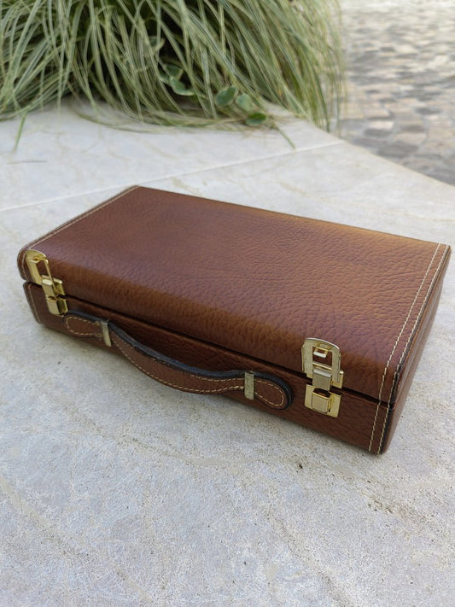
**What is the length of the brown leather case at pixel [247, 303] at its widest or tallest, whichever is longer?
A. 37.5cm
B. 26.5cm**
B

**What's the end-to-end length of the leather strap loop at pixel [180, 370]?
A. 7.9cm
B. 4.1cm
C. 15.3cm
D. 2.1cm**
C

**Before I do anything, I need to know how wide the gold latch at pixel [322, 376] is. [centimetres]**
2.1cm

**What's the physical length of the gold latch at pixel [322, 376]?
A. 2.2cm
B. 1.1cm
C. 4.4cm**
C

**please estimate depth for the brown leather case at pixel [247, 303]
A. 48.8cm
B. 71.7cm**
A

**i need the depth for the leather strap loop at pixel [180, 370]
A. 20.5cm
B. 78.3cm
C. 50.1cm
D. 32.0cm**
C

